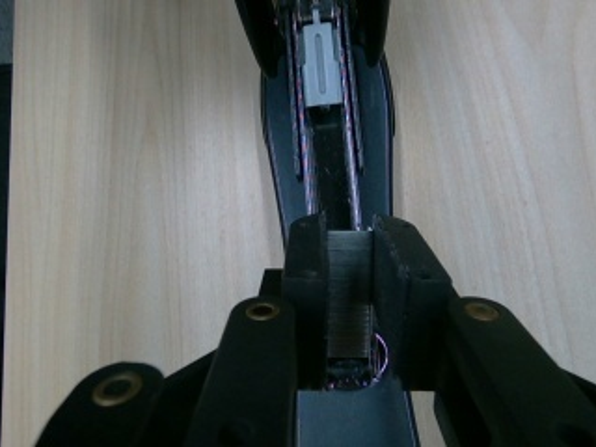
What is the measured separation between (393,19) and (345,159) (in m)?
0.090

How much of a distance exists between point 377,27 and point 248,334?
10.9cm

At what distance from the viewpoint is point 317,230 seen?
94 millimetres

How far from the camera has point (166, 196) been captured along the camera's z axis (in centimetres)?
17.9

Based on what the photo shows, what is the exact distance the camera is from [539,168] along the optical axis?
0.160 m

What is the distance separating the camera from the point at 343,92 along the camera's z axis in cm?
13.2

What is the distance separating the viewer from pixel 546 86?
0.164m

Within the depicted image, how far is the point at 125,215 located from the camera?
0.591 feet

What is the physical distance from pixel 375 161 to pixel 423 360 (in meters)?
0.087

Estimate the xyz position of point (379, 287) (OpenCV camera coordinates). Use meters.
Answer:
(0.019, 0.015, 0.094)

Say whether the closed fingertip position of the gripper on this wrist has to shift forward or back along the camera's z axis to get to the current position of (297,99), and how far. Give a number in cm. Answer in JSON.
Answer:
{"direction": "forward", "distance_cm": 2.0}

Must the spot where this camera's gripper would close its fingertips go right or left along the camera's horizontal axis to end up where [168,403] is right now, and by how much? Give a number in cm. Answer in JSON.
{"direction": "left", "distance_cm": 3.3}

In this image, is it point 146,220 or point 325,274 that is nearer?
point 325,274

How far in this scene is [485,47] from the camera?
0.559 feet

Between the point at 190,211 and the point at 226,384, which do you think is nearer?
the point at 226,384

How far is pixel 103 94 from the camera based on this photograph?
19.1 cm

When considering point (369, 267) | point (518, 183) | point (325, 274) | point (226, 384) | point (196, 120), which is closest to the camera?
point (226, 384)

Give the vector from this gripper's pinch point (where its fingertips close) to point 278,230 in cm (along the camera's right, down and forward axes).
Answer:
(-2.1, -0.4, 5.8)

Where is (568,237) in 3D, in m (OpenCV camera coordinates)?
(0.107, 0.005, 0.154)

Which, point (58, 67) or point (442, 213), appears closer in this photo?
point (442, 213)

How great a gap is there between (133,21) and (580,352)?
0.240 meters

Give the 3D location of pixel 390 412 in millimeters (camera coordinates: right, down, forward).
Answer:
(32, 65, 138)

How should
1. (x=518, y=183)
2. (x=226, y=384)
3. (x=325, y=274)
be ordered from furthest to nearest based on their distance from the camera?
(x=518, y=183) → (x=325, y=274) → (x=226, y=384)

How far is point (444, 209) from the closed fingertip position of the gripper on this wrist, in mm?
69

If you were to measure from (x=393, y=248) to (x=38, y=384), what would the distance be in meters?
0.169

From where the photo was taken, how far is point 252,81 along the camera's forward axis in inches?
7.18
